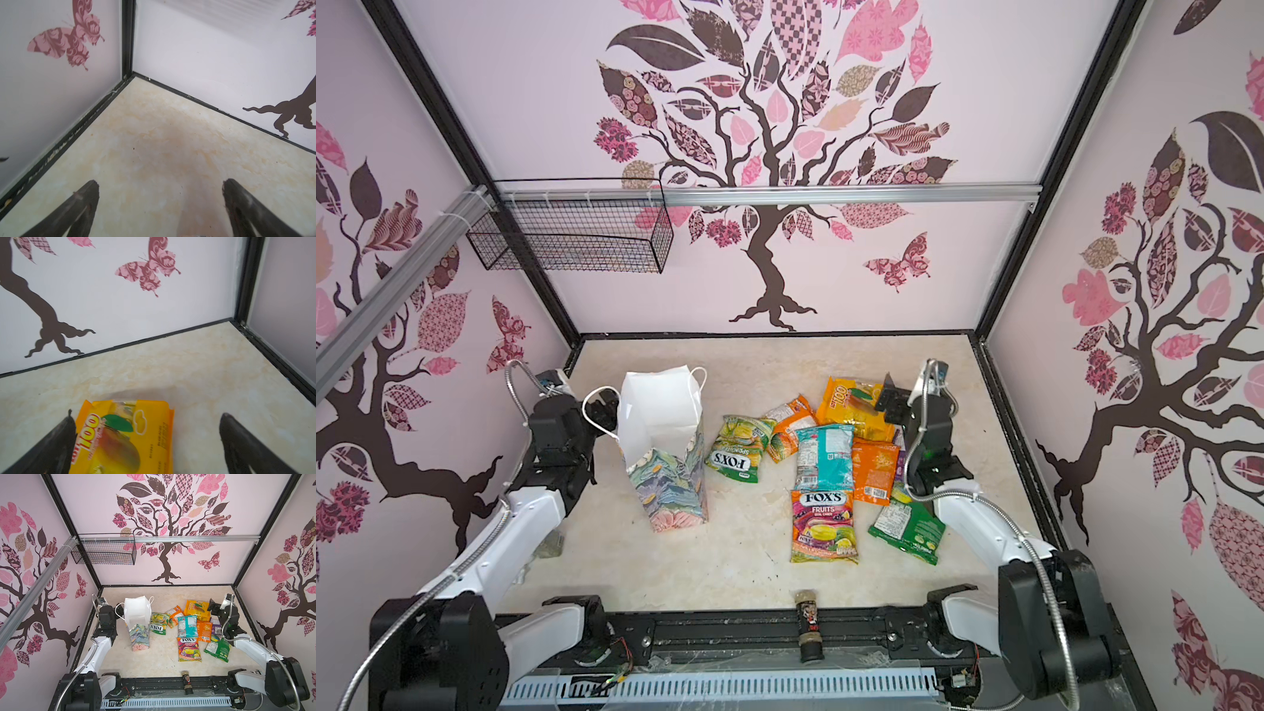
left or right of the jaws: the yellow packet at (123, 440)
Left
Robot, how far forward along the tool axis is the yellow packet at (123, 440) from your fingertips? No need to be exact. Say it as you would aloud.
Eight centimetres
